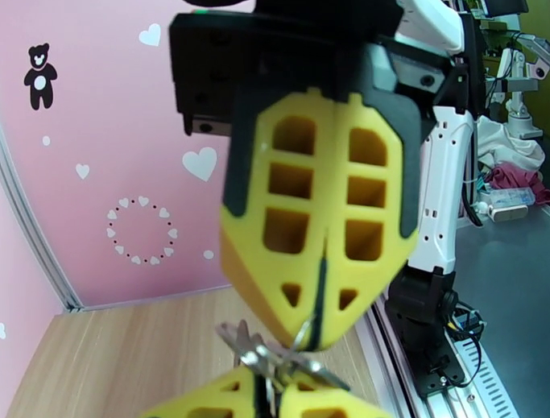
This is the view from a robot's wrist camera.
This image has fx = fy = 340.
Q: Depth ordering question: the spot at pixel (x=342, y=71) in front of the spot at pixel (x=444, y=109) relative to the camera?
A: yes
Q: Depth ordering question: the spot at pixel (x=295, y=114) in front of the spot at pixel (x=96, y=147) relative to the camera?
A: yes
Q: Depth ordering question: the spot at pixel (x=14, y=252) in front of the spot at pixel (x=445, y=139) relative to the camera?
A: no
Q: How far do you reckon the spot at pixel (x=316, y=408) is from the spot at pixel (x=342, y=71) in m?
A: Just about 0.089m.
Q: From this vantage point, how far off is the spot at pixel (x=316, y=408) in m?
A: That's 0.068m.
